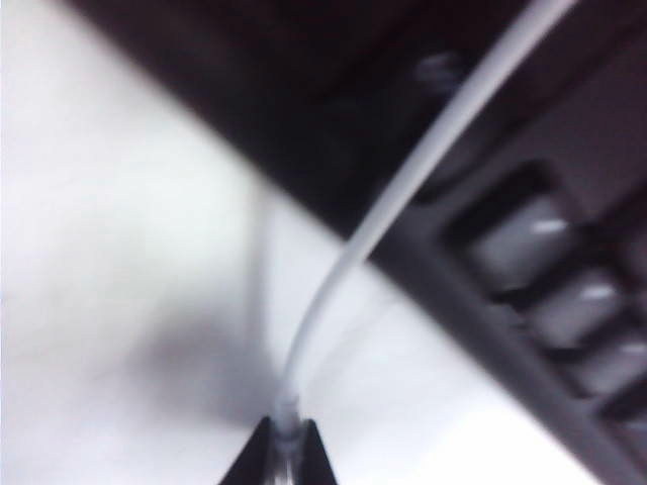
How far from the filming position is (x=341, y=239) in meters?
0.08

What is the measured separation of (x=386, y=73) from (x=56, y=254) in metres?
0.06

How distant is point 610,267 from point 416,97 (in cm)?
5.0

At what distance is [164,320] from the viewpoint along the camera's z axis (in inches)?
3.56

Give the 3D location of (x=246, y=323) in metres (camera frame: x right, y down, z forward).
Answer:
(-0.018, 0.016, 0.094)

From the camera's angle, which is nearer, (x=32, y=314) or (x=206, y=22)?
(x=206, y=22)

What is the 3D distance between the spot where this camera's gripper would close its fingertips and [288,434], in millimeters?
5

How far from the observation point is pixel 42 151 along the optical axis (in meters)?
0.07

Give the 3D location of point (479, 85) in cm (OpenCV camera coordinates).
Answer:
(2.1, -2.2, 6.5)

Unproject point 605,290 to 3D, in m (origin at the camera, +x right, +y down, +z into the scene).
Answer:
(0.051, 0.009, 0.085)

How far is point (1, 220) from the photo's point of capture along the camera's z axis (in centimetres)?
7.7

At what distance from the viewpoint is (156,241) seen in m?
0.08

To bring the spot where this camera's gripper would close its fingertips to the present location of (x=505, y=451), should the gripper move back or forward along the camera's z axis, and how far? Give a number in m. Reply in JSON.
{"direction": "forward", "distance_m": 0.030}

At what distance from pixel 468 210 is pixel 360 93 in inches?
1.07

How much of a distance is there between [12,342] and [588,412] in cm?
12.2

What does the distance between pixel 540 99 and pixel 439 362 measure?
0.210 feet

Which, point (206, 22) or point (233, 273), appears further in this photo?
point (233, 273)

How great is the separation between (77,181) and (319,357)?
0.06 meters

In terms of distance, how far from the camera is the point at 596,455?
117 mm

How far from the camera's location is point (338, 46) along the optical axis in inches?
2.39

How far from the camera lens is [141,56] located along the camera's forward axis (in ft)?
0.21

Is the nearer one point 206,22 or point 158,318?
point 206,22

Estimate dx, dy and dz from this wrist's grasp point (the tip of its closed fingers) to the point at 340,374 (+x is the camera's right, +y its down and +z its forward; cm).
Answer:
(1.1, -0.8, 0.9)

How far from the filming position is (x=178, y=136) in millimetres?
78

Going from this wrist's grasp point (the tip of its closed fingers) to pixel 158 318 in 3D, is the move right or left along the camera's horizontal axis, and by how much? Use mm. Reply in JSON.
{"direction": "left", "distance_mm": 25}
